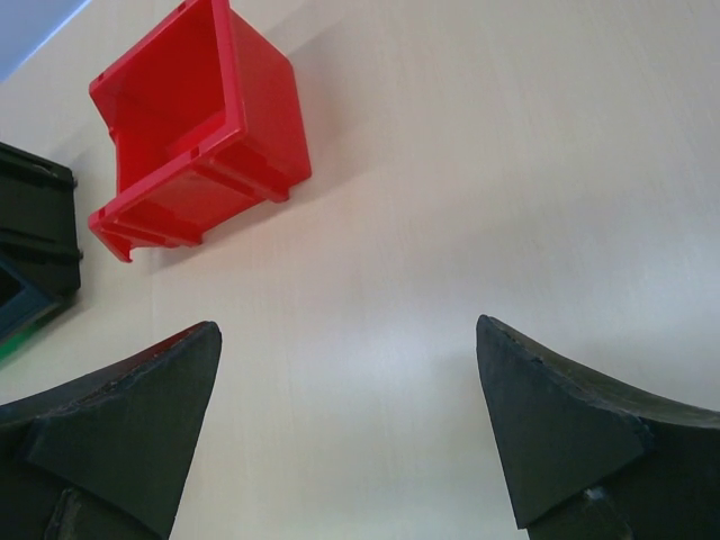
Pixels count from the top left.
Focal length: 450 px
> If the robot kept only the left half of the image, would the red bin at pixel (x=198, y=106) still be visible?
yes
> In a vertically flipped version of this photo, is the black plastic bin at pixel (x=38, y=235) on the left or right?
left
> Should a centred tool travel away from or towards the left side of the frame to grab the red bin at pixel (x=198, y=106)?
towards
